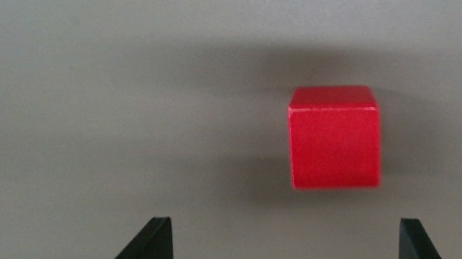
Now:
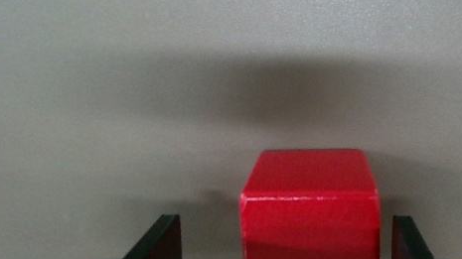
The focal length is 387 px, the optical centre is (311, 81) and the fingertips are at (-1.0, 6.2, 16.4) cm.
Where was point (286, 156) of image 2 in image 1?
[315, 90]
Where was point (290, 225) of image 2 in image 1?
[321, 128]
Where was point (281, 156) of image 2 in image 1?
[311, 90]
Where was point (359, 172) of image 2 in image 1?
[366, 96]
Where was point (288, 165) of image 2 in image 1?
[317, 94]
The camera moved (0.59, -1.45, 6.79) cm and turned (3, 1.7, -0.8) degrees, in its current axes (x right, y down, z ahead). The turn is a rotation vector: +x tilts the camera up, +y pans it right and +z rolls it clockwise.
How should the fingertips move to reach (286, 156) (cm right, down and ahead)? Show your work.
In image 1: (315, 90)
Lens distortion: small
Without the rotation = (315, 90) rotated by (-3, -1.7, 0.8) degrees = (303, 110)
Disparity in y = 110 - 156 = -46 px
Pixels from centre = 110 - 81 = 29 px
Depth = (focal length · move down - pixels from centre · move ahead) / disparity = (387 · (-1.45) - 29 · 6.79) / (-46) = (-561.15 - 196.91) / (-46) = -758.06 / (-46) = 16.5 cm
Right of the camera = (x - centre x) · depth / focal length = (286 - 311) · 16.5 / 387 = -1.1 cm
Down from the camera = (y - centre y) · depth / focal length = (156 - 81) · 16.5 / 387 = 3.2 cm
Offset = (right, down, depth) - fingertips = (-1.1, 3.2, 16.5) - (-1.0, 6.2, 16.4) = (-0.1, -3.0, 0.1) cm
Between the fingers? no
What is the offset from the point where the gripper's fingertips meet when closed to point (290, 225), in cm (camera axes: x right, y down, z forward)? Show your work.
In image 1: (321, 128)
Lens distortion: small
Without the rotation = (321, 128) rotated by (-3, -1.7, 0.8) degrees = (309, 149)
Disparity in y = 149 - 225 = -76 px
Pixels from centre = 149 - 81 = 68 px
Depth = (focal length · move down - pixels from centre · move ahead) / disparity = (387 · (-1.45) - 68 · 6.79) / (-76) = (-561.15 - 461.72) / (-76) = -1022.87 / (-76) = 13.5 cm
Right of the camera = (x - centre x) · depth / focal length = (290 - 311) · 13.5 / 387 = -0.7 cm
Down from the camera = (y - centre y) · depth / focal length = (225 - 81) · 13.5 / 387 = 5.0 cm
Offset = (right, down, depth) - fingertips = (-0.7, 5.0, 13.5) - (-1.0, 6.2, 16.4) = (0.3, -1.2, -2.9) cm
Between the fingers? maybe
